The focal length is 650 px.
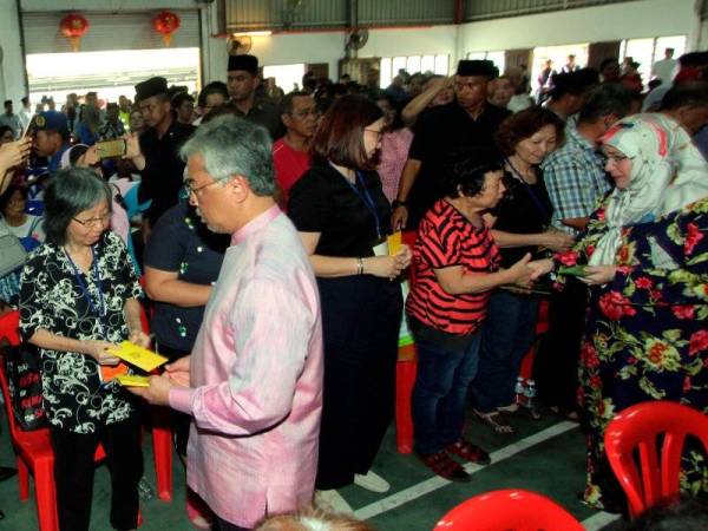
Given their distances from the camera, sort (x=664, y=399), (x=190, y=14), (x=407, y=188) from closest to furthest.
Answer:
1. (x=664, y=399)
2. (x=407, y=188)
3. (x=190, y=14)

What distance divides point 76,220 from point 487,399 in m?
2.38

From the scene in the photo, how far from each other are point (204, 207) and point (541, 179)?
7.07 feet

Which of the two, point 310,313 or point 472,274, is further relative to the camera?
point 472,274

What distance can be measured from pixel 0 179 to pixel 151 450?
1.57 m

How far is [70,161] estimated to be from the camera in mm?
3832

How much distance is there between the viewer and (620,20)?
1467 cm

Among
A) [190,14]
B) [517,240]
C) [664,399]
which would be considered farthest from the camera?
[190,14]

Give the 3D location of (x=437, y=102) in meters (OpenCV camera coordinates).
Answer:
(0.75, -1.47, 5.89)

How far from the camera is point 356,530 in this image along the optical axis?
3.63ft

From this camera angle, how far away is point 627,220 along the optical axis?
2561 mm

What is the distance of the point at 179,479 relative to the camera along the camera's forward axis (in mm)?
3172

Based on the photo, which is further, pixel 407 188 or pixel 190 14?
pixel 190 14

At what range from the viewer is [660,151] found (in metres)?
2.50

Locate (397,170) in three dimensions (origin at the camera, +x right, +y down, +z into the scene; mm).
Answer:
(320, -705, 4855)

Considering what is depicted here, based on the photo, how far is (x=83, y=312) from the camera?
2.33 meters

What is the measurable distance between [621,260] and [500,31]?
16.9m

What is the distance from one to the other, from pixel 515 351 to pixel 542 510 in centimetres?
207

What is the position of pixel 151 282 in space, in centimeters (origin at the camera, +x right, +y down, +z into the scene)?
(-76, 6, 245)

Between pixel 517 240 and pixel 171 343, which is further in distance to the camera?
pixel 517 240

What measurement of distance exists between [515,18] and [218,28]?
25.8 ft

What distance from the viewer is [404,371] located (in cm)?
335

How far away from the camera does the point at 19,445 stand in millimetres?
2619
